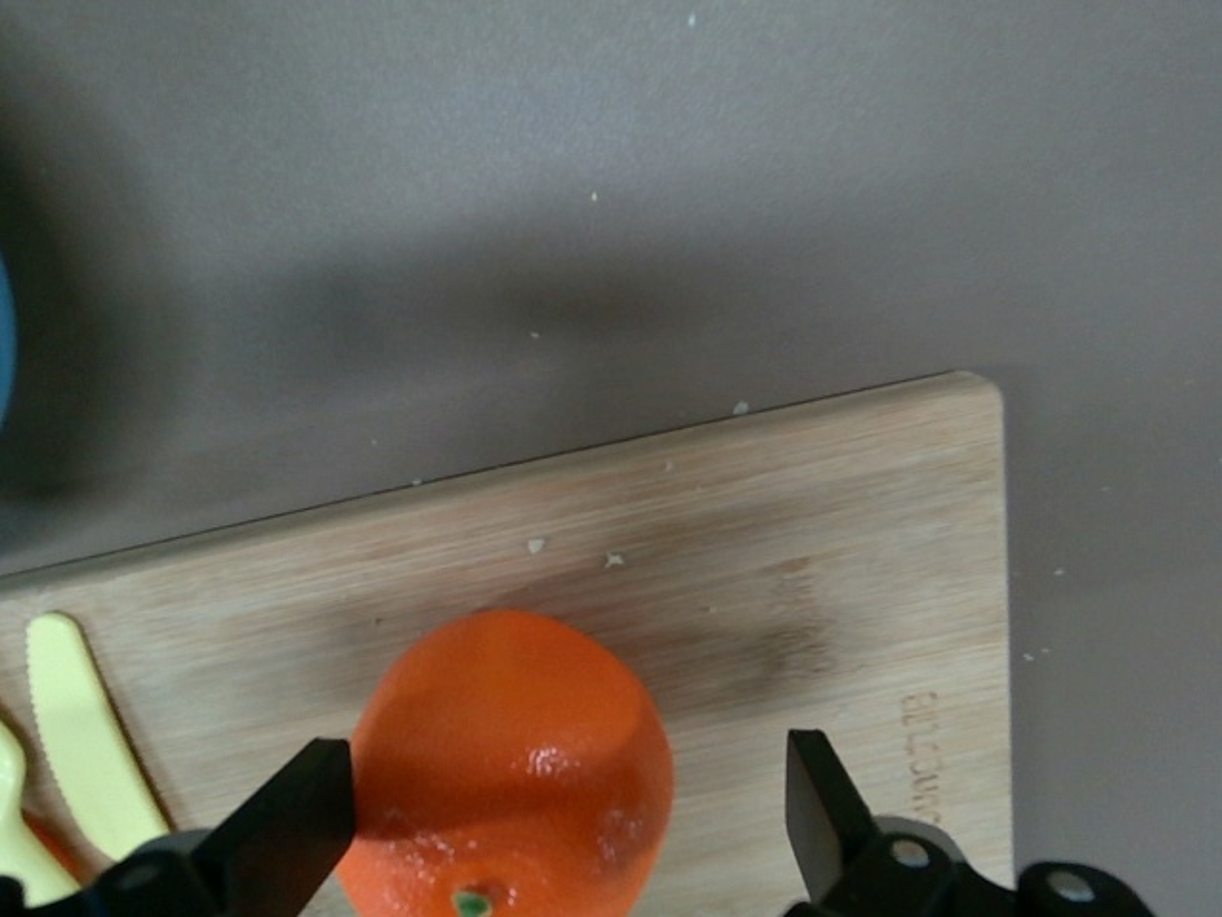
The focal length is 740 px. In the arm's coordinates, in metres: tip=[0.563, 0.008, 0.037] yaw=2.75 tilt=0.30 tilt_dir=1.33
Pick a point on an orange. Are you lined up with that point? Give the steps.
Orange: at (516, 768)
Going straight down, the gripper lands at: (570, 746)
Gap right in the image ≈ -0.009 m
Gap up in the image ≈ 0.015 m, ignoring height (the point only appears below the landing spot because of the viewpoint)
Image right, in the arm's axes = (cos(yaw), sin(yaw)) = (cos(2.75), sin(2.75)) = (-0.924, 0.382)
Image up, in the arm's axes = (-sin(yaw), cos(yaw)) = (-0.382, -0.924)
Move = gap right × image right + gap up × image up = -0.009 × (-0.924, 0.382) + 0.015 × (-0.382, -0.924) = (0.003, -0.017) m
New position = tip + move = (0.563, 0.008) + (0.003, -0.017) = (0.566, -0.009) m
Length of the move = √(0.003² + (-0.017)²) = 0.017 m
Lined up (within 0.02 m)? 0.017 < 0.02, so yes
